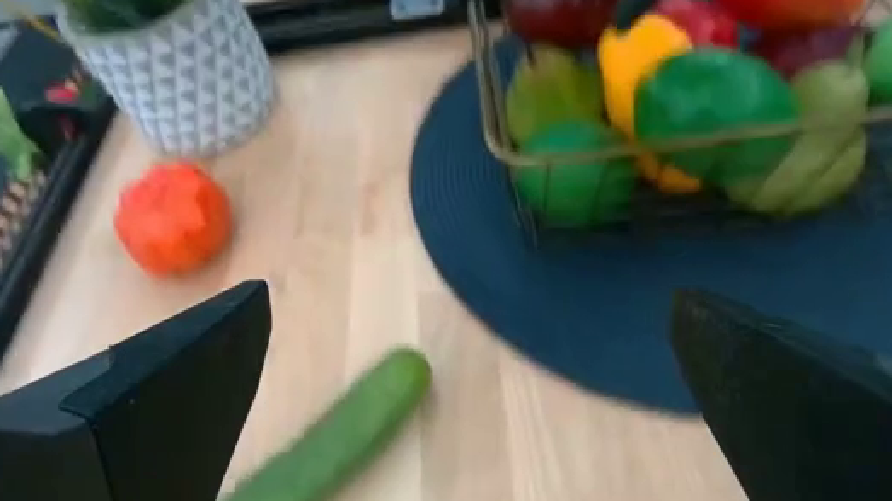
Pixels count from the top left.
**Question:** Horizontally speaking, is the rough green oval fruit at 577,195 between the cucumber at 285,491 and the right edge of the image?
**Answer:** Yes

**Question:** Pulling the cucumber toward the side edge of the photo it's closest to: right or left?
**Answer:** Left

**Question:** If the items were listed from top to bottom as they appear in the image, would the cucumber come after the rough green oval fruit at 577,195?
**Answer:** Yes

**Question:** Which of the rough green oval fruit at 577,195 or the cucumber has the larger y coordinate if y increases upward in the image?
**Answer:** The rough green oval fruit

